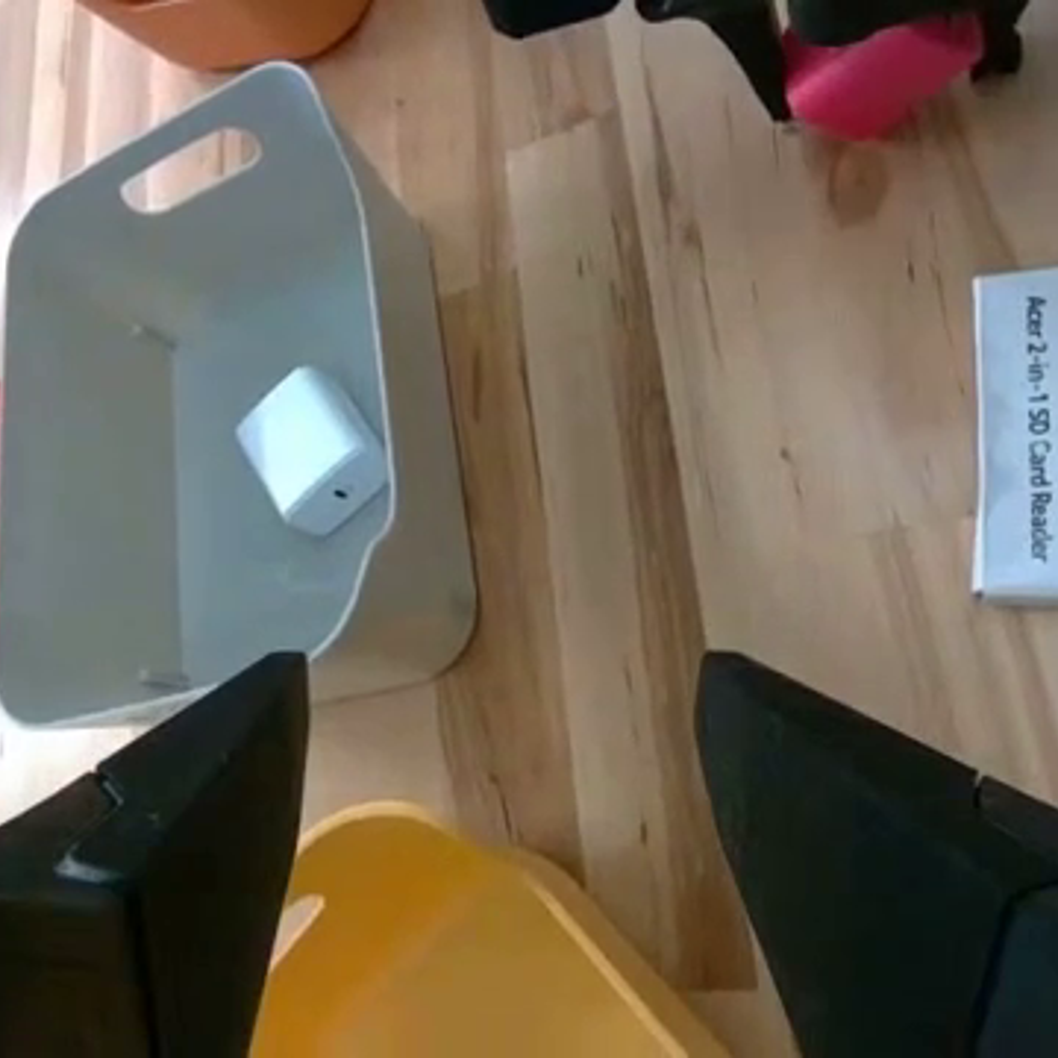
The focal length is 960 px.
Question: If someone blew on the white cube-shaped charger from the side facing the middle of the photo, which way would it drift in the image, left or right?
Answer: left

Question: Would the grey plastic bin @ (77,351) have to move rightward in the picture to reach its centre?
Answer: yes

